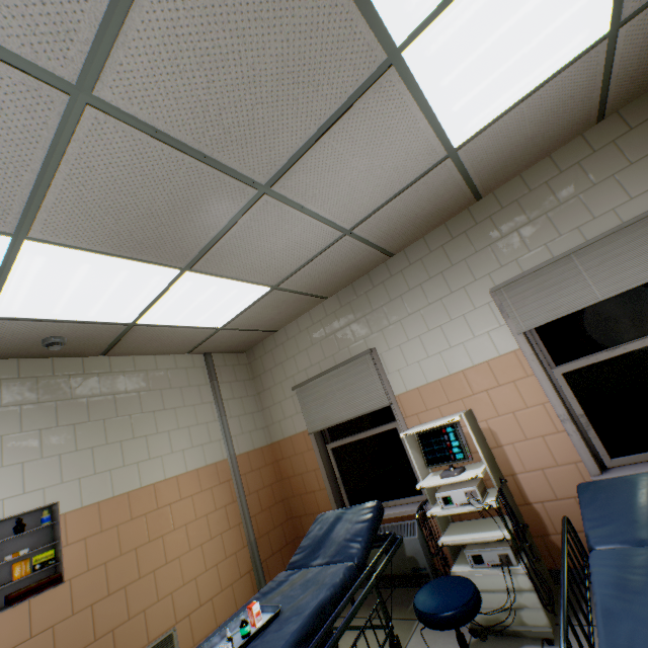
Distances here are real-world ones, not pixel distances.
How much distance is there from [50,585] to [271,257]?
3035mm

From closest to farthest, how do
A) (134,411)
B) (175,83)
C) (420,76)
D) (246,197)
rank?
(175,83) → (420,76) → (246,197) → (134,411)

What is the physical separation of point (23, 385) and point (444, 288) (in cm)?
413

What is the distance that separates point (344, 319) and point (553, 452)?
7.97ft

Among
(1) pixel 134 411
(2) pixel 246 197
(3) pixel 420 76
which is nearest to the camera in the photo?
(3) pixel 420 76

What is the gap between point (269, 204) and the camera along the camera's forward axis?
7.38ft

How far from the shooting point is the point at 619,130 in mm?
2605

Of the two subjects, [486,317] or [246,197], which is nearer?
[246,197]

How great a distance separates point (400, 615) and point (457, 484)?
1.46 m

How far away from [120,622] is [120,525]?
721mm

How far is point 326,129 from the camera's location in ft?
6.10

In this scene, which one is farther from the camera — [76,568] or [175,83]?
[76,568]

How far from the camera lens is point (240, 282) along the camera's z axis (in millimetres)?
3102

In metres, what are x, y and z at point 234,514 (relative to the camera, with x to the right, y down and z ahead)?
(-1.07, 2.28, 3.88)

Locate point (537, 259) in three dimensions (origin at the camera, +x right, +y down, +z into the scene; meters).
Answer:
(1.90, -0.57, 2.89)

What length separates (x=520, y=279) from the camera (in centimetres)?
289

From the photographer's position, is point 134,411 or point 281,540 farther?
point 281,540

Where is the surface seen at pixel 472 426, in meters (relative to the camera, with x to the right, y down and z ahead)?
(1.23, 0.85, 2.69)

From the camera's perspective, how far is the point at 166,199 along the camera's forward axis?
1926 mm

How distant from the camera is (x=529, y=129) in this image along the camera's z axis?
96.0 inches

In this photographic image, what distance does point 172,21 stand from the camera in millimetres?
1197

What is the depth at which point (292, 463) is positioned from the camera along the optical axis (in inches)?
176

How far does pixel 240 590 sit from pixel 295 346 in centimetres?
283
